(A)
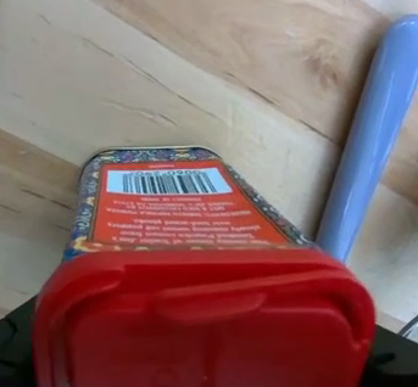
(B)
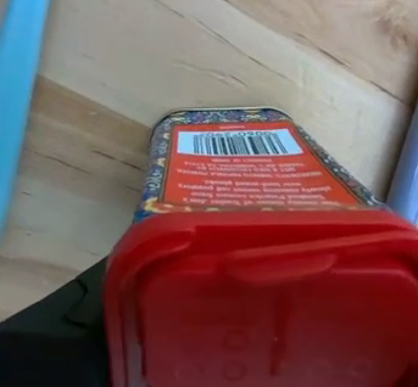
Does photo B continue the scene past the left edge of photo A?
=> Yes
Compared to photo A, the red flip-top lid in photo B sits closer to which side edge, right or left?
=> Right
